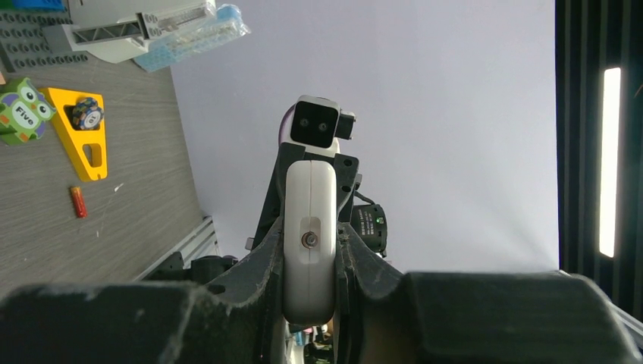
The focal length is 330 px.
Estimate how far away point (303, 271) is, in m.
0.100
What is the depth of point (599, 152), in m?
2.144
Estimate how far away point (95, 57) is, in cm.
51.6
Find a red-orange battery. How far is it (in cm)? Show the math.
Location: (76, 193)
Edges: (74, 186), (82, 218)
Span in the image = √((82 - 74)² + (218 - 186)²) = 33 px
Physical span ≈ 4.4 cm
Depth = focal length × physical span / span in the image = 330 × 4.4 / 33 = 44.0 cm
